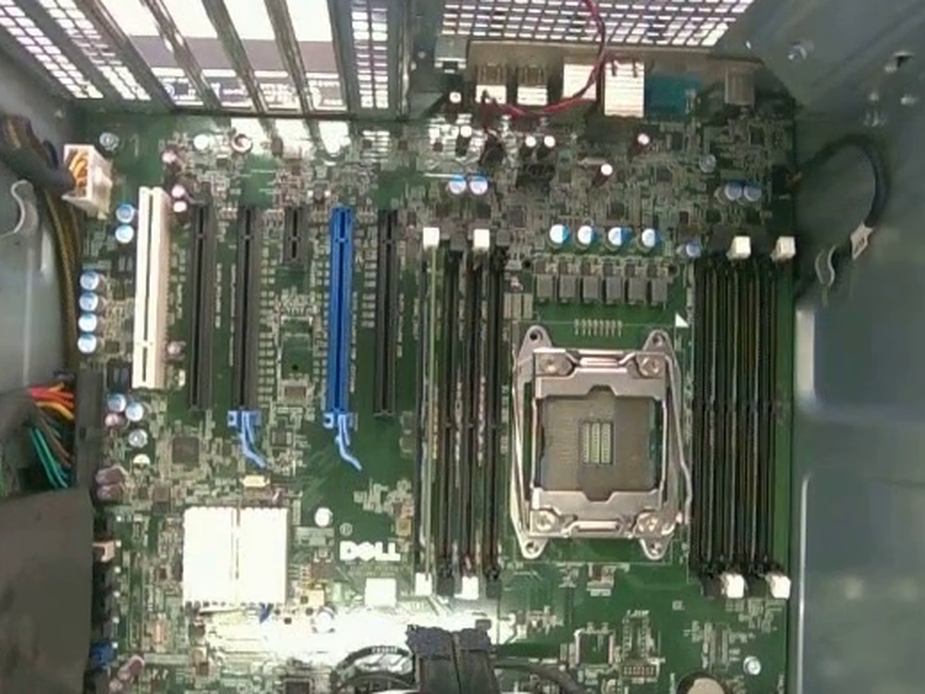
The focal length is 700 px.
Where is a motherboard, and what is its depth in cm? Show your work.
Pixel: (445, 372)
Edges: (106, 416), (788, 421)
Size in pixels = √((788 - 106)² + (421 - 416)²) = 682 px
Real size ≈ 30.5 cm
Distance from the camera = focal length · real size / size in pixels = 700 · 30.5 / 682 = 31.3 cm
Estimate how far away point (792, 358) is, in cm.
32.2
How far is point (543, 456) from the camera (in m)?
0.314
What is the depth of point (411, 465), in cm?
31.5
